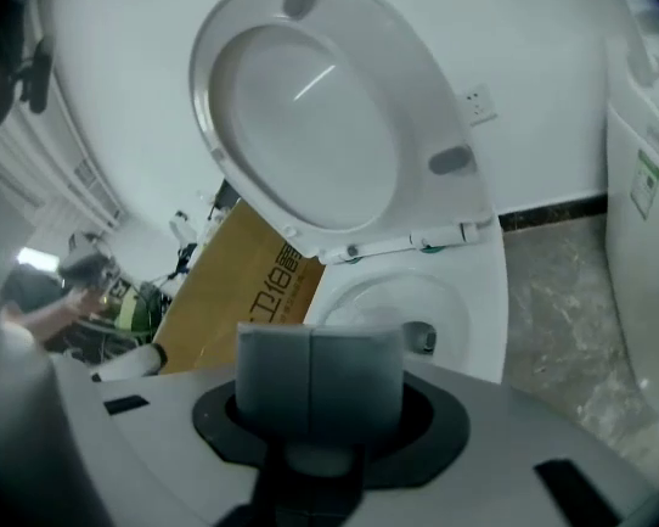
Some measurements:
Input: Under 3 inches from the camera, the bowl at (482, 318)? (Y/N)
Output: N
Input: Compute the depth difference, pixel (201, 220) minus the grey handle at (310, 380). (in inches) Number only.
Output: 35.5
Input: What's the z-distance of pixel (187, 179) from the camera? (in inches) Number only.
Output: 32.7
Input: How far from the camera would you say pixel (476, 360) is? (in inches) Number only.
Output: 6.0
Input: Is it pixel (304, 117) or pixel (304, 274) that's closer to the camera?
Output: pixel (304, 117)
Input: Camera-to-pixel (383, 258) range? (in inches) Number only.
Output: 12.9
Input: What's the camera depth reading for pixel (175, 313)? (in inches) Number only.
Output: 14.3
